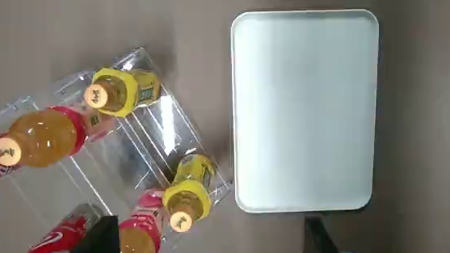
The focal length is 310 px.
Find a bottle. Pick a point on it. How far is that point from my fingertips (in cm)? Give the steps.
Where the fingertips would meet: pixel (213, 221), depth ~ 15.6 cm
Bottle: pixel (116, 91), depth ~ 39.5 cm
Forward = object depth - fingertip depth = 39.5 - 15.6 = 23.9 cm
Right of the fingertips ~ -13.5 cm
Down from the fingertips ~ -8.6 cm
Straight-line distance = sqrt(forward**2 + right**2 + down**2) = sqrt(23.9**2 + (-13.5)**2 + (-8.6)**2) = 28.8 cm
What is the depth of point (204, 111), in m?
0.598
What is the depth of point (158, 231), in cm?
43.1
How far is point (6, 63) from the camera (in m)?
0.582
